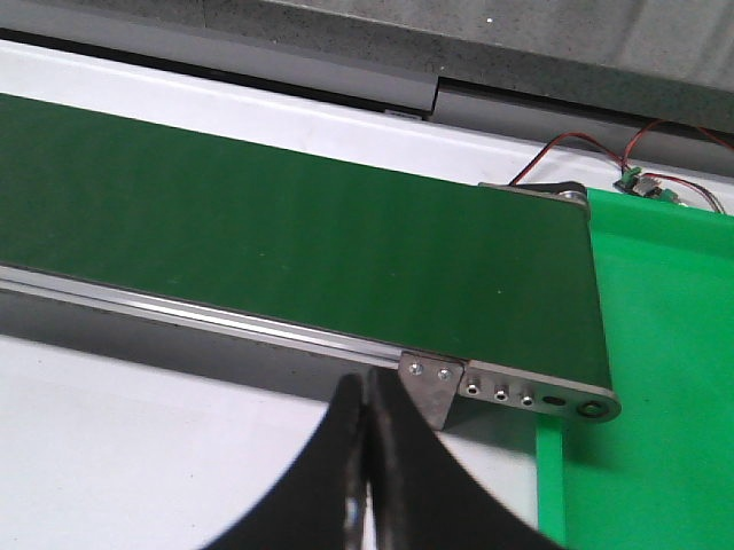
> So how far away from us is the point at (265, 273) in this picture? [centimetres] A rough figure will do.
32 centimetres.
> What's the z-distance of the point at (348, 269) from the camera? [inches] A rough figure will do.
13 inches.
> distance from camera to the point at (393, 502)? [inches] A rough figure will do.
3 inches.
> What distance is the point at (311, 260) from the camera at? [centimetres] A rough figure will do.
33 centimetres.
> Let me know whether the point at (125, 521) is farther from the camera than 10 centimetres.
Yes.
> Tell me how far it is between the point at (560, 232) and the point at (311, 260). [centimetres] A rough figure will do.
17 centimetres.
